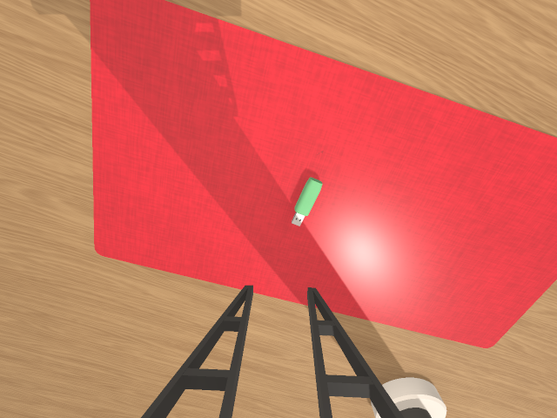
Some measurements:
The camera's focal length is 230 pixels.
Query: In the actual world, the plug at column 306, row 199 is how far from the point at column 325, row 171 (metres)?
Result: 0.030 metres.
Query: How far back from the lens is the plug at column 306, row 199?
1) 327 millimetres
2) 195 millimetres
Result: 2
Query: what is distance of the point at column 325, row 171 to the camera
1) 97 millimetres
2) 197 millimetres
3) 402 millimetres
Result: 2
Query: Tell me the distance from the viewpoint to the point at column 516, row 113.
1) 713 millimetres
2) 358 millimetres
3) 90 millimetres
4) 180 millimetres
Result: 4
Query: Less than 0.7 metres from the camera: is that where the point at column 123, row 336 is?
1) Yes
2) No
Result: 1
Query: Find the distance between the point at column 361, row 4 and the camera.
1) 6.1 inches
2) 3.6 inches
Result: 1
